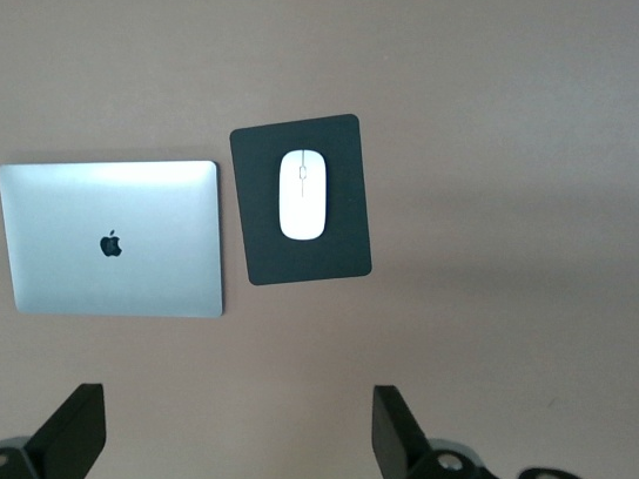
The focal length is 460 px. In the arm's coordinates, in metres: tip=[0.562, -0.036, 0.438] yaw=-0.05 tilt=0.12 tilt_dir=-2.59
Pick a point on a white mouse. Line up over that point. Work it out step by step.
White mouse: at (303, 166)
Where the gripper would land: (292, 232)
Gap right in the picture ≈ 0.015 m
Gap up in the picture ≈ 0.084 m
Picture right, in the arm's axes = (cos(yaw), sin(yaw)) = (cos(-0.05), sin(-0.05)) = (0.999, -0.050)
Picture up, in the arm's axes = (-sin(yaw), cos(yaw)) = (0.050, 0.999)
Move = gap right × picture right + gap up × picture up = 0.015 × (0.999, -0.050) + 0.084 × (0.050, 0.999) = (0.019, 0.083) m
New position = tip + move = (0.562, -0.036) + (0.019, 0.083) = (0.581, 0.047) m
Length of the move = √(0.019² + 0.083²) = 0.085 m
Lined up before moving (within 0.02 m)? 0.085 ≥ 0.02, so no
